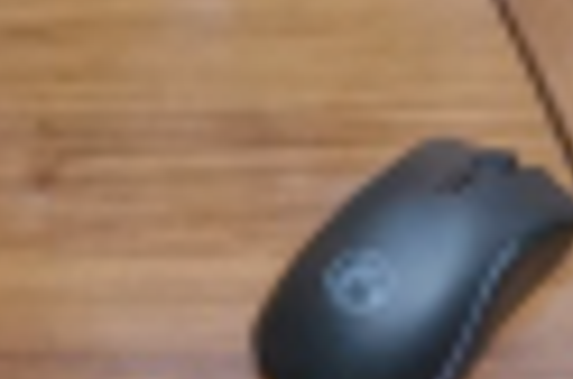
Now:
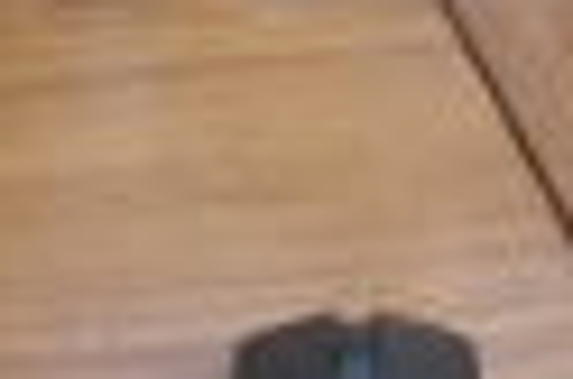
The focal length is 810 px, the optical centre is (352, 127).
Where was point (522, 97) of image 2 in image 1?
out of view
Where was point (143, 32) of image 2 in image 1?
out of view
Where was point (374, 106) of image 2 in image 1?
out of view
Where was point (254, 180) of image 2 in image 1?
[302, 24]
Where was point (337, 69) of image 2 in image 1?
out of view
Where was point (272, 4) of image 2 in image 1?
out of view
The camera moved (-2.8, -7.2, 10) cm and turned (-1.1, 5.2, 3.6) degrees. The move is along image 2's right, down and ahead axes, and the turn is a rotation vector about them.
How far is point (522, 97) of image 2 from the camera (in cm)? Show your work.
In image 1: out of view, so can't triangulate
Depth by eye ≈ 32.3 cm
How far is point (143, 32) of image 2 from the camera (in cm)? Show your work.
In image 1: out of view, so can't triangulate
Depth by eye ≈ 35.4 cm
